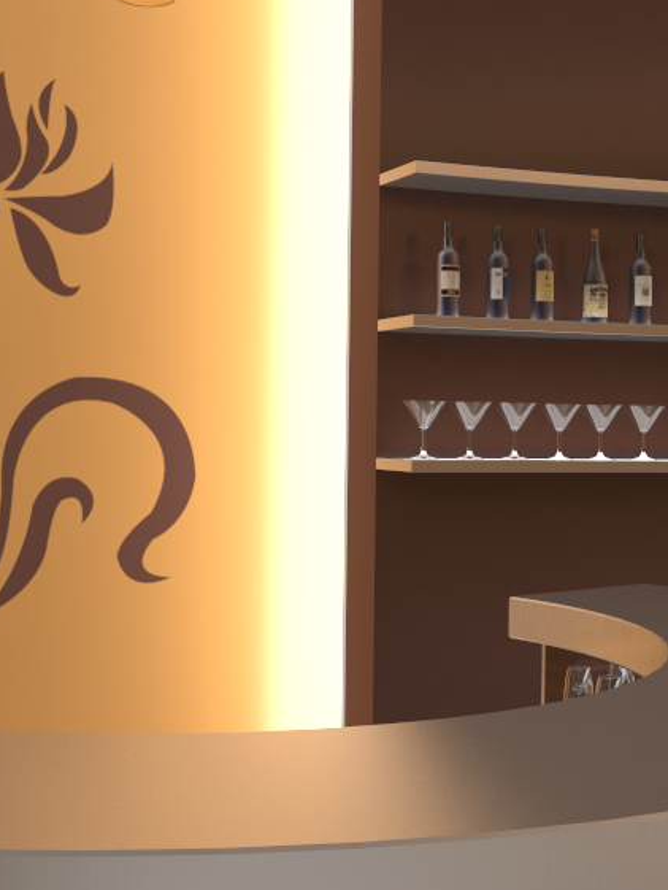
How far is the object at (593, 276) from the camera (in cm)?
443.4
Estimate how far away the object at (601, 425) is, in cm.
444.6
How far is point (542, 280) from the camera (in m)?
4.329
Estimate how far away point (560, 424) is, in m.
4.326
